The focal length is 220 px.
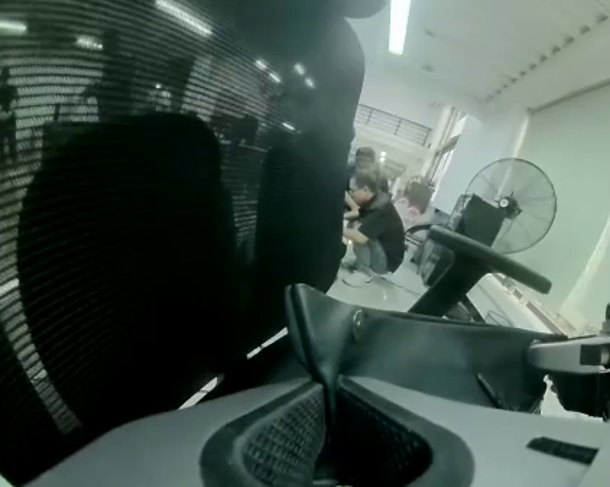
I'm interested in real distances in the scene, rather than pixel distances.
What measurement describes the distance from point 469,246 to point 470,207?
2.000 metres

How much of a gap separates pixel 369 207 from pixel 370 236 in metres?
0.208

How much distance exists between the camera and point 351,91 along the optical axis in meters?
0.329

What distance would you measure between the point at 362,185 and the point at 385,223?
1.083 ft

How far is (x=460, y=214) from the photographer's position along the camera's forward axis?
1.901 meters

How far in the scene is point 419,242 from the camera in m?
2.677

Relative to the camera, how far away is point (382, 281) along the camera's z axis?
6.387 feet

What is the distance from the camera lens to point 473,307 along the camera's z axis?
1.824 metres

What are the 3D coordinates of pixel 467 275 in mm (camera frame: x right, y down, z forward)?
(284, 50, 322)

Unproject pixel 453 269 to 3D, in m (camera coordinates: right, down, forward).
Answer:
(0.265, 0.042, 0.340)

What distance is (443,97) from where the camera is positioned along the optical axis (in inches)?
123.52

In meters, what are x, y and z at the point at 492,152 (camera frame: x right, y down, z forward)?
(2.681, -1.429, 2.491)

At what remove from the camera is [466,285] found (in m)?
0.327

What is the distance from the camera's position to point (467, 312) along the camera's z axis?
6.024 ft

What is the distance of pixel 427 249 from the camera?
8.491 feet
